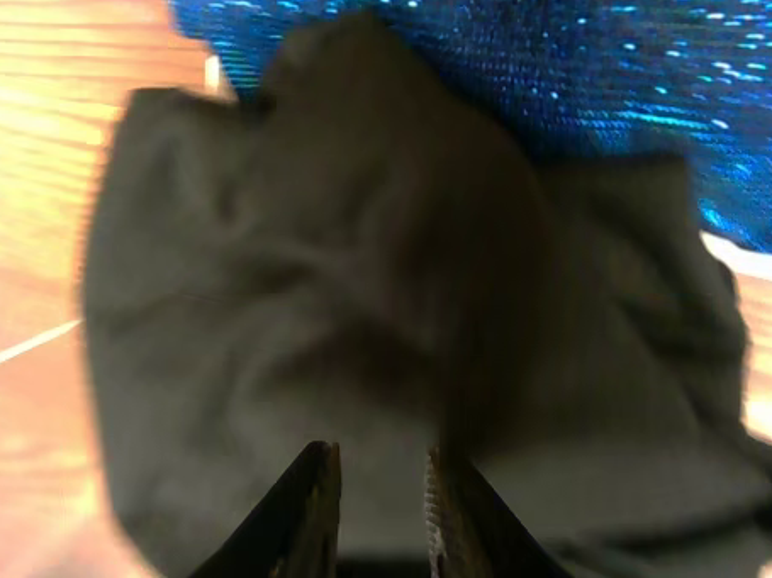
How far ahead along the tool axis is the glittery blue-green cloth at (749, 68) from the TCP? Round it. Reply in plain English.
About 6 centimeters along the axis.
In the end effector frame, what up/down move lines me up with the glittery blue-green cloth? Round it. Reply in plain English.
About 6 centimeters up.
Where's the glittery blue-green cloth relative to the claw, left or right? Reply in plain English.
Confirmed: right.
